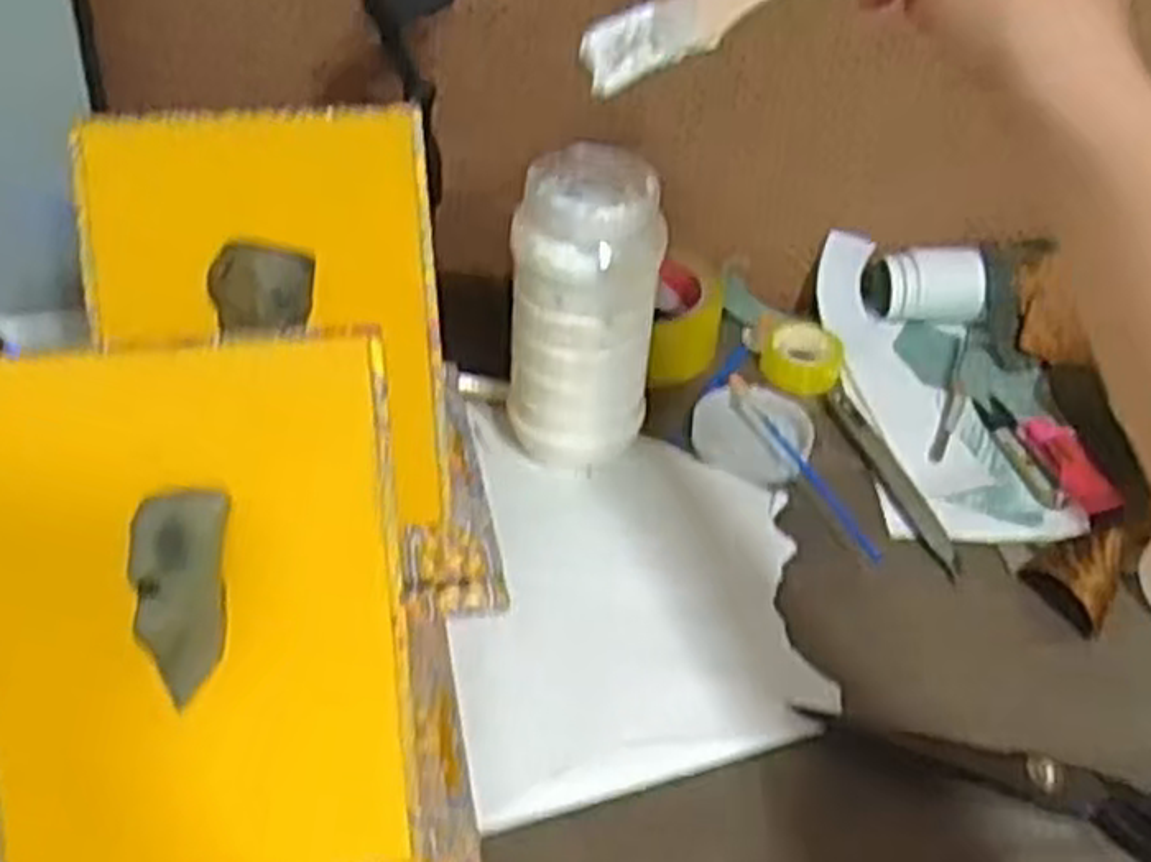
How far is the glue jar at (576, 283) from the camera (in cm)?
64.7
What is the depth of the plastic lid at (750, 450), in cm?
71.5
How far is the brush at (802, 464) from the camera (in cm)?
68.3
